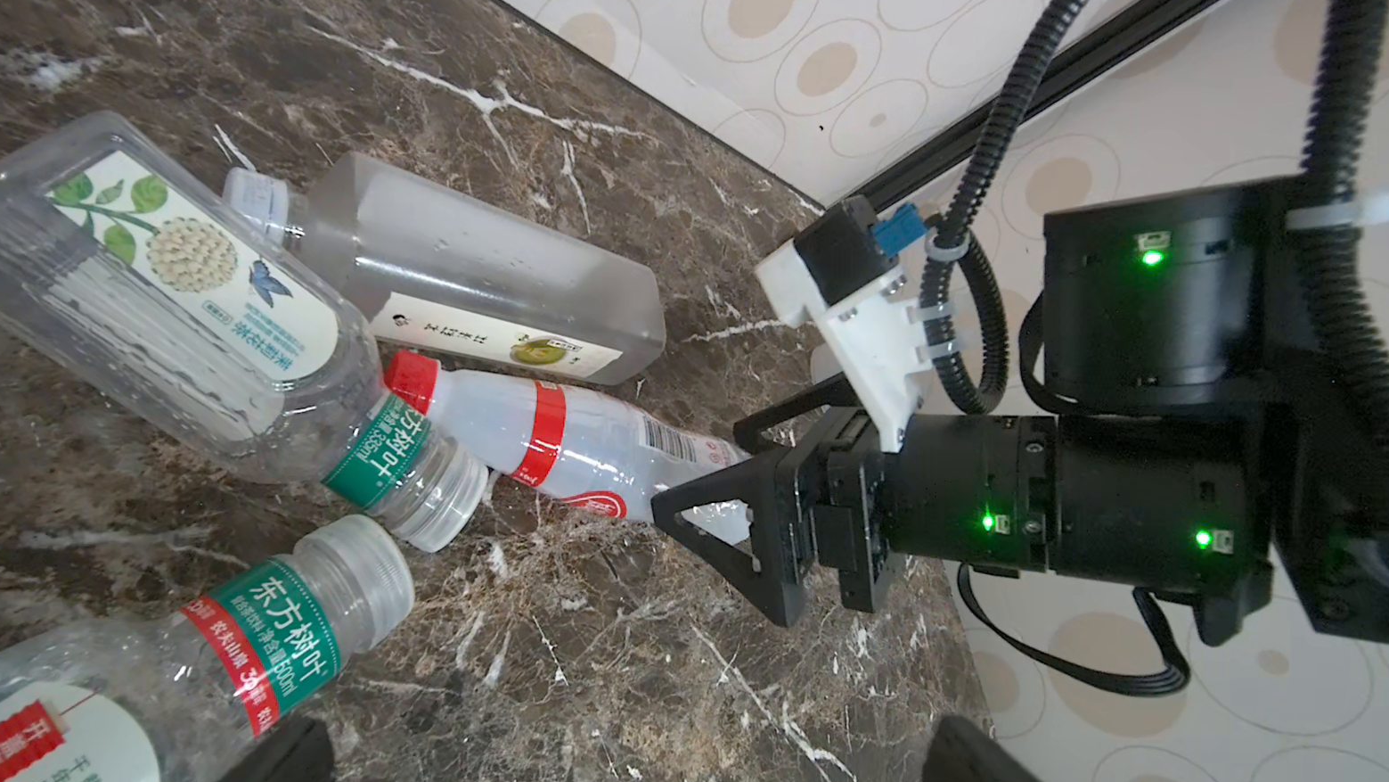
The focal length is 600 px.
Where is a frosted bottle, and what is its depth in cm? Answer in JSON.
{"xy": [467, 282], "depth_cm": 25.1}
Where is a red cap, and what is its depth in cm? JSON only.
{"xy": [413, 371], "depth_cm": 24.9}
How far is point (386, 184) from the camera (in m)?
0.24
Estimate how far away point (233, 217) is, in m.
0.20
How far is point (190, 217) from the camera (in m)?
0.18
